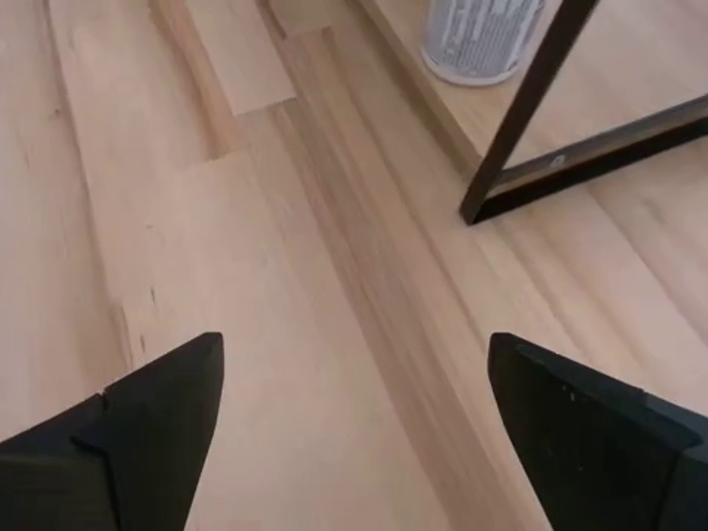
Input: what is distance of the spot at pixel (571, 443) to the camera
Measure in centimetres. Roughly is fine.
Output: About 8 cm
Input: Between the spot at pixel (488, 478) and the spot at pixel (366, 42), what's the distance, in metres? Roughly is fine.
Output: About 0.26 m
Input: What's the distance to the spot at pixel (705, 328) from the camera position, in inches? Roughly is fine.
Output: About 9 in
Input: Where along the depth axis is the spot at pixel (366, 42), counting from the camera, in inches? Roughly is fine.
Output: About 12 in
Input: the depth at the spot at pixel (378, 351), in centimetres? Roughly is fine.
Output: About 23 cm
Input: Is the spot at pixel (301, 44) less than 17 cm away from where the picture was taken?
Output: No
